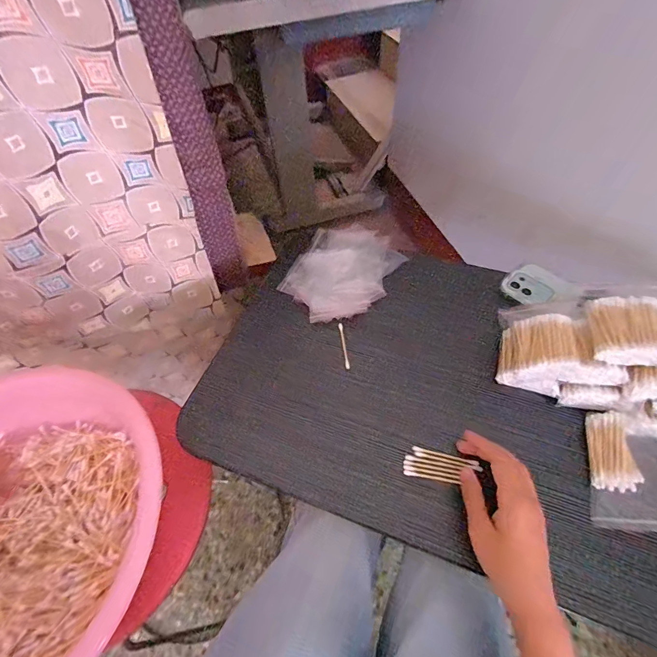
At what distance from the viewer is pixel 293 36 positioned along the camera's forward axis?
716 mm

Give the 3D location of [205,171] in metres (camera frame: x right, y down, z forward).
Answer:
(-0.165, -0.210, 0.485)

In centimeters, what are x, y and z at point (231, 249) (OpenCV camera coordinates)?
(-16.0, -13.0, 59.6)

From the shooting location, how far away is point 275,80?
786 mm

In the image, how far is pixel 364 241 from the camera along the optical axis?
562mm

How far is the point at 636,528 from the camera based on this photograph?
32.5cm

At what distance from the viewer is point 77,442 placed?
455 millimetres

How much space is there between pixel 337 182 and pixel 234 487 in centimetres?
110.8

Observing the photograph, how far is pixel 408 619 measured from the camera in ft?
1.202

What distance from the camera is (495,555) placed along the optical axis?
31.2 cm

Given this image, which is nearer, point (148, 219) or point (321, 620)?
point (321, 620)

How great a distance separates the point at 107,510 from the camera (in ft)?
1.330

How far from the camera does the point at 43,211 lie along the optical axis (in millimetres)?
413

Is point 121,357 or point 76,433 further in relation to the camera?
point 121,357

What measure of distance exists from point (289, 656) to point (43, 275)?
506 mm

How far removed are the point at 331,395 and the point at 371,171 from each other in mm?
1099

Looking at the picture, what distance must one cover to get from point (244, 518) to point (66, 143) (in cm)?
76.2

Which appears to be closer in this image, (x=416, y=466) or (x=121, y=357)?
(x=416, y=466)

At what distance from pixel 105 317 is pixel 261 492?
52.2 centimetres

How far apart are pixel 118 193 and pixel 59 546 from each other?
1.352 feet

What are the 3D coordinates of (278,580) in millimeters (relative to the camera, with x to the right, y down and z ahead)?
(-52, 261, 375)

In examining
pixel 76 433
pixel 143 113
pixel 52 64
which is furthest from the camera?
pixel 76 433

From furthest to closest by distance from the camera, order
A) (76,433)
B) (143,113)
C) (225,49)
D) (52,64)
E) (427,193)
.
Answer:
1. (427,193)
2. (225,49)
3. (76,433)
4. (143,113)
5. (52,64)
